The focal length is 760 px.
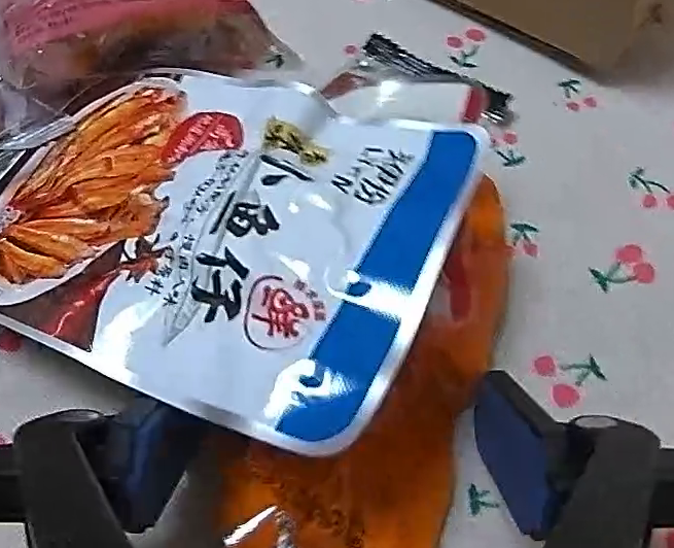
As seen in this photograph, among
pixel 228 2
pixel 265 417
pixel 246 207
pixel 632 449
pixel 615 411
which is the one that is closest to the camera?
pixel 632 449

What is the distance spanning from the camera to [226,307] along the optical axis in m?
0.133

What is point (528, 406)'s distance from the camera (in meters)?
0.119

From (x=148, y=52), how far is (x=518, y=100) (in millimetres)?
106

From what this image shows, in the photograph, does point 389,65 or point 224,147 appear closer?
point 224,147

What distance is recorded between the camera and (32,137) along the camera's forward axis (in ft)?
0.576

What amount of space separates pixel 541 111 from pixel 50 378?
0.151m

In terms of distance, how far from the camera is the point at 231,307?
133 millimetres

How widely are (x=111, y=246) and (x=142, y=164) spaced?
22 millimetres

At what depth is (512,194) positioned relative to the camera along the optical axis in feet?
0.650

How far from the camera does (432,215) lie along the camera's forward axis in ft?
0.457

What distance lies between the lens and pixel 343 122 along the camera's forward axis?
160 millimetres

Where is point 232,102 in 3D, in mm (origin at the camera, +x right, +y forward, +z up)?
(-24, 168, 38)

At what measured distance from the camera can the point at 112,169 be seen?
0.165m

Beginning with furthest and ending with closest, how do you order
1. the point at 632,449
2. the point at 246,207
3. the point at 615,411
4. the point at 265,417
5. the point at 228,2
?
the point at 228,2 > the point at 615,411 > the point at 246,207 > the point at 265,417 > the point at 632,449

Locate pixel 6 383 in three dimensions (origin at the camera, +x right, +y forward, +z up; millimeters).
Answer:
(-77, 168, -27)

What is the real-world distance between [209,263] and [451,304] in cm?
4.9

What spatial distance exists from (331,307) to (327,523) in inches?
1.58

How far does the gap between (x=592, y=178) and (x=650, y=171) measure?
19 mm

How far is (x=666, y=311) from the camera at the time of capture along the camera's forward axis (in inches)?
7.09

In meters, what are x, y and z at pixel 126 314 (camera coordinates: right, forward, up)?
(-0.039, 0.139, -0.008)

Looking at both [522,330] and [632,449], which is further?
[522,330]

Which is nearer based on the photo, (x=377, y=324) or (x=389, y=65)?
(x=377, y=324)
